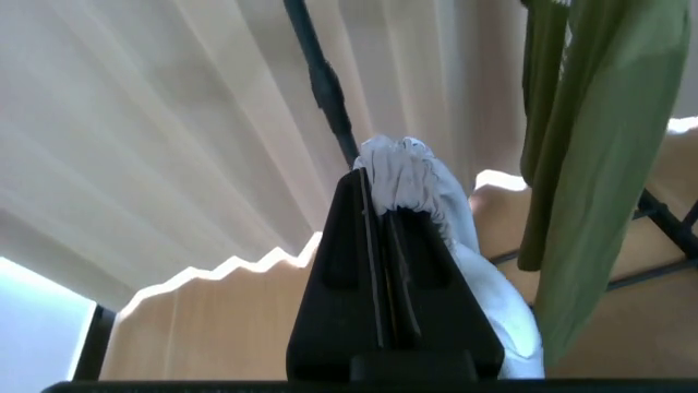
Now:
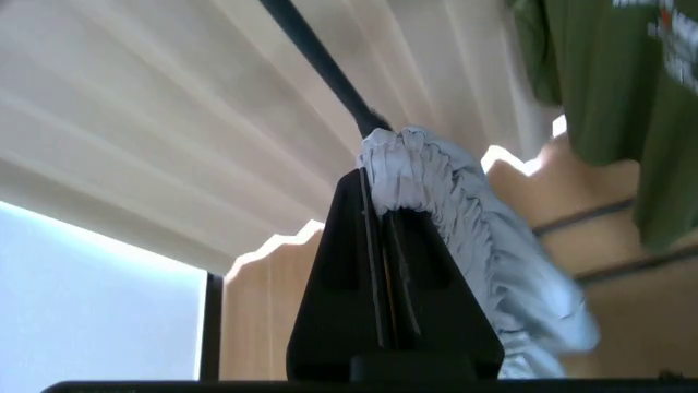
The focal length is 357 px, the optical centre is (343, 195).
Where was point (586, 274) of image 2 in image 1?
hidden
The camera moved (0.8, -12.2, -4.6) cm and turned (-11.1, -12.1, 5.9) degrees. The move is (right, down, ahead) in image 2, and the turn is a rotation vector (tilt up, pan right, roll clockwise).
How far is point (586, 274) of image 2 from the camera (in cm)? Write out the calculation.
In image 1: hidden, so can't triangulate
Depth by eye ≈ 97.1 cm
